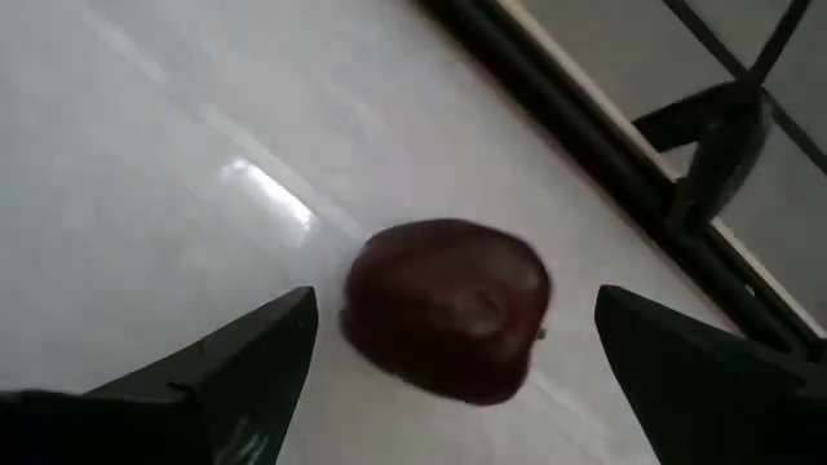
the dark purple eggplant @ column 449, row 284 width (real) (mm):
76
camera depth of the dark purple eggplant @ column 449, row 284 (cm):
15.7
